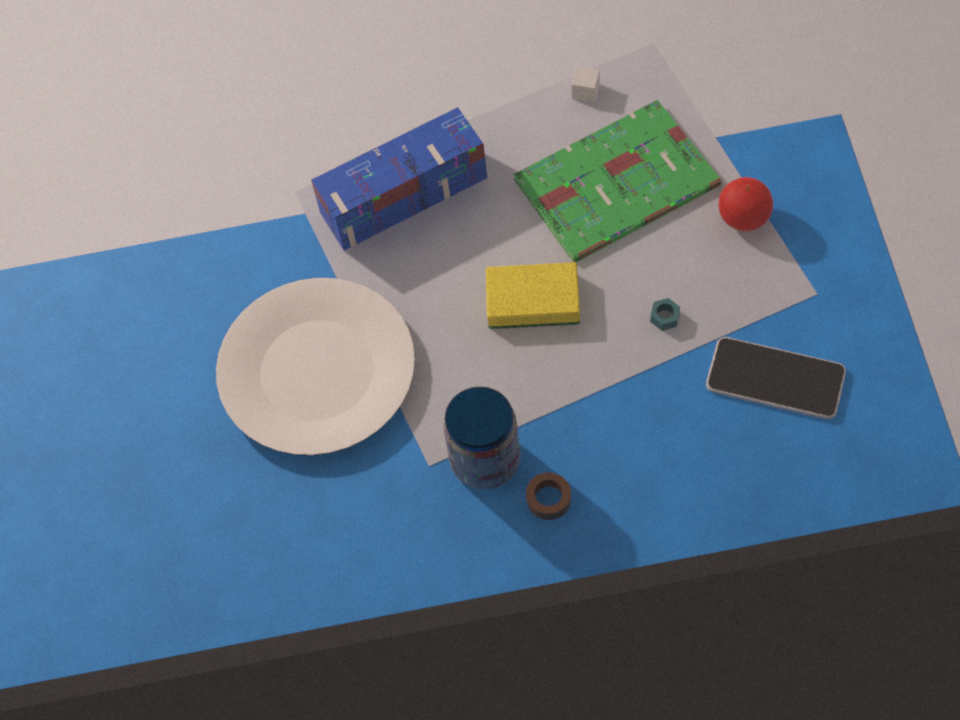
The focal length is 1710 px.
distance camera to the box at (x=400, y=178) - 6.8 ft
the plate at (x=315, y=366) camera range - 6.7 ft
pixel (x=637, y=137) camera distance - 7.0 ft
